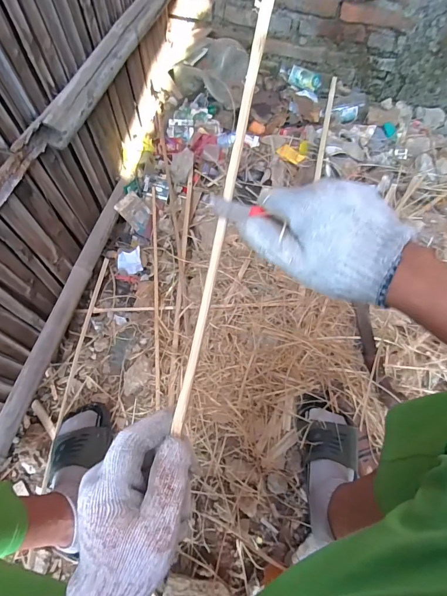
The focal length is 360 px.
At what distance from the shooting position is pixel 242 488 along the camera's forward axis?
70.8 centimetres

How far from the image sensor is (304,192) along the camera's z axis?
29.7 centimetres

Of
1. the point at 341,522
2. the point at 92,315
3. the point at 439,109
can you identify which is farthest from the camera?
the point at 439,109

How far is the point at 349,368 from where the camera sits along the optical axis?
0.790 m

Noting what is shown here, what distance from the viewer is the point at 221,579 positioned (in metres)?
0.650

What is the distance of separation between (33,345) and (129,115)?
68.8cm

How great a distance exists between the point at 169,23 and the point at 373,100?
0.718 meters

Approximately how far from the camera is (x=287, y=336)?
31.55 inches

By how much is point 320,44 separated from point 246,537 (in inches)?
53.32

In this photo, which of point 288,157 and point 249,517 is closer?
point 249,517

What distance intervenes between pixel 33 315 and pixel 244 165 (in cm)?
69.1

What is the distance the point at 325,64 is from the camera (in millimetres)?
1170

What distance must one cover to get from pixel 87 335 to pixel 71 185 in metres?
0.352

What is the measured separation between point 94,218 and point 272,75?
0.790 meters

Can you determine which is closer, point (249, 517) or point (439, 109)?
point (249, 517)

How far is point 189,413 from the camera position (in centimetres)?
74.6

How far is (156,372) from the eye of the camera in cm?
80.9

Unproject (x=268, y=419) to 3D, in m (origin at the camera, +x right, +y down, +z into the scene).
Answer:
(0.096, 0.256, 0.758)

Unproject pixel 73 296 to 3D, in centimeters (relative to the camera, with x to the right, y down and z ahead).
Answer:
(-34.0, -0.3, 81.3)

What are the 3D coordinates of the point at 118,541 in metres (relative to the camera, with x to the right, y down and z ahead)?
(-0.076, 0.177, 0.261)

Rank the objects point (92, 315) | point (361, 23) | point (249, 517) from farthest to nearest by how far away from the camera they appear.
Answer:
point (361, 23), point (92, 315), point (249, 517)

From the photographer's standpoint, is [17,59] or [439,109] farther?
[439,109]

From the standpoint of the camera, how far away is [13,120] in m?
0.628
